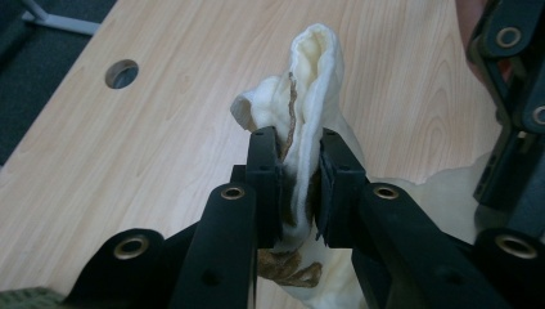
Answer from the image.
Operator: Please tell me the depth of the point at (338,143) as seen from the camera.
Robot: approx. 3.6 in
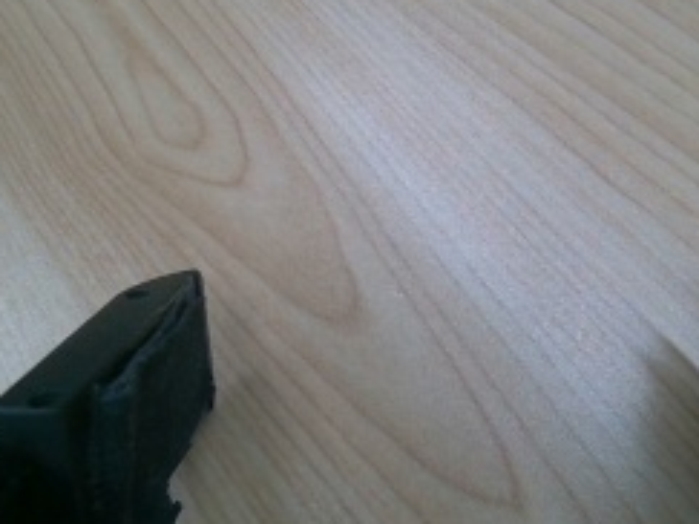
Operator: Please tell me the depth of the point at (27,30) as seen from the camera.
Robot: approx. 5.8 in
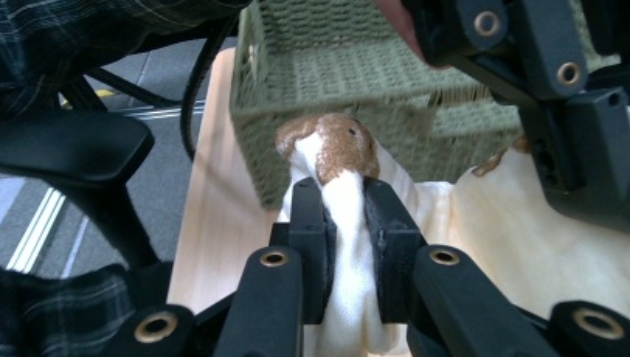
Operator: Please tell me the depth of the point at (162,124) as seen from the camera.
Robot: approx. 54.1 in
